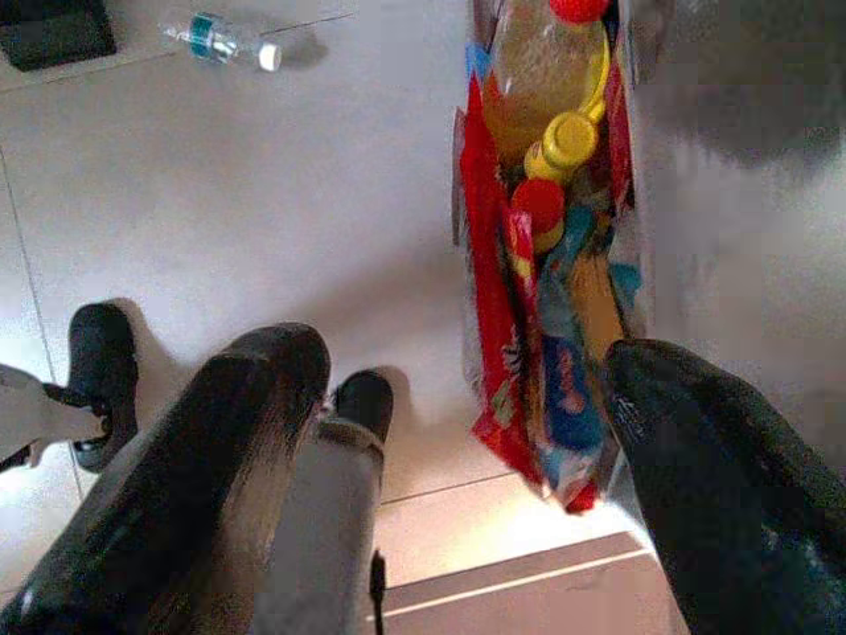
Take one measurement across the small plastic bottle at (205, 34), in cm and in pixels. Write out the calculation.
Physical size ~ 14.0 cm
Endpoints: (161, 25), (281, 52)
Apparent size = sqrt((281 - 161)**2 + (52 - 25)**2) = 123 px
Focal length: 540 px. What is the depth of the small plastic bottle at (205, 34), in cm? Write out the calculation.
Depth = focal length * physical size / apparent size = 540 * 14.0 / 123 = 61.5 cm
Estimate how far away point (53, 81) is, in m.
0.621
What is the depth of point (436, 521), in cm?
66.7
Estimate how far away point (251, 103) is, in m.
0.625
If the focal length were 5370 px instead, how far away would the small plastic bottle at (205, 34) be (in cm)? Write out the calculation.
Depth = focal length * physical size / apparent size = 5370 * 14.0 / 123 = 611.2 cm
